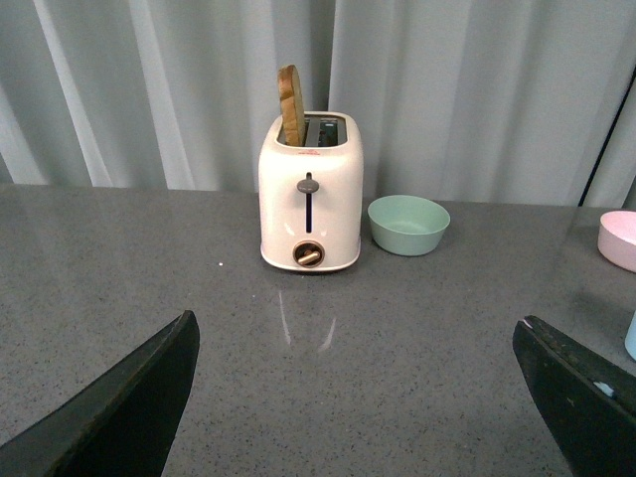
> Is the spot at 438,56 nearer the camera than the spot at 361,307 is? Yes or no?
No.
> Where along the depth axis is the spot at 363,376, counting from the camera?
Roughly 15.4 in.
> what is distance of the spot at 73,148 to the camera
Roughly 29.2 in.
